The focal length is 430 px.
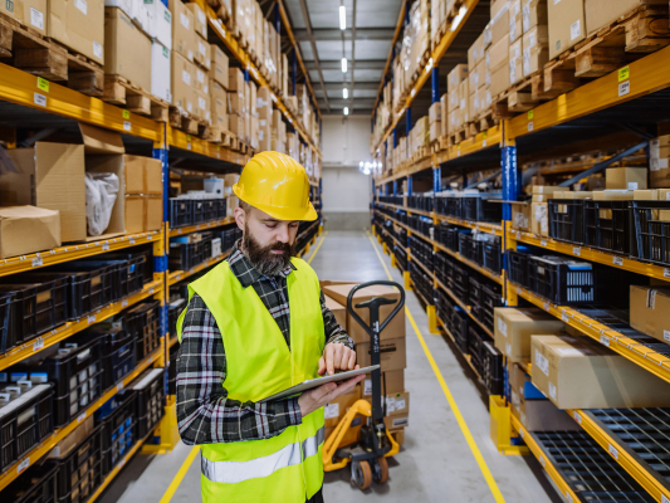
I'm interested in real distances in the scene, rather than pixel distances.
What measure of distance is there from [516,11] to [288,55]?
10.8 m

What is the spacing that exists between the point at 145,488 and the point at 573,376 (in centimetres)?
282

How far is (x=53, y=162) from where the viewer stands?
2.20m

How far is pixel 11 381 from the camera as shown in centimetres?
217

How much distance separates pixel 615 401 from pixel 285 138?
796 cm

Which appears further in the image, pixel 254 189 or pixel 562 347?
pixel 562 347

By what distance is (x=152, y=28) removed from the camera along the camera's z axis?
3.03 m

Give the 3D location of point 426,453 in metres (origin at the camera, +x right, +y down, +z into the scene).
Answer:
(0.71, 1.56, 3.39)

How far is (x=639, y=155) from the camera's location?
16.5 feet

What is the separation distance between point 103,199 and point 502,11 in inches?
128

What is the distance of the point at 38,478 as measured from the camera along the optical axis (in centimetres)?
212

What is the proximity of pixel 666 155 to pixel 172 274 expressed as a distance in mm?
3561

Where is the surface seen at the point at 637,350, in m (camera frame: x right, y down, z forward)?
(1.33, 0.43, 1.97)

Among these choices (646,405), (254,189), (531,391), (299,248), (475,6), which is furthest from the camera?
(299,248)

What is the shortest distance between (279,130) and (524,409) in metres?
6.57

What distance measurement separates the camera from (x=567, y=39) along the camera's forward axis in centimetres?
238

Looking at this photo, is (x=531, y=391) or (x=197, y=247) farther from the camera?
(x=197, y=247)

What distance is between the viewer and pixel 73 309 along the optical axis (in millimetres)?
2350

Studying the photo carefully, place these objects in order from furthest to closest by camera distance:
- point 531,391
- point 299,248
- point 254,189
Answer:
point 299,248 → point 531,391 → point 254,189

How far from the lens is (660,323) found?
1991mm

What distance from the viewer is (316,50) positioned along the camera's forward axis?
1342cm

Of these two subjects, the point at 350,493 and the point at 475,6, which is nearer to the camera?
the point at 350,493

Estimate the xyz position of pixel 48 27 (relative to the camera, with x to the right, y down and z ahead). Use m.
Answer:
(-1.31, -1.03, 1.93)
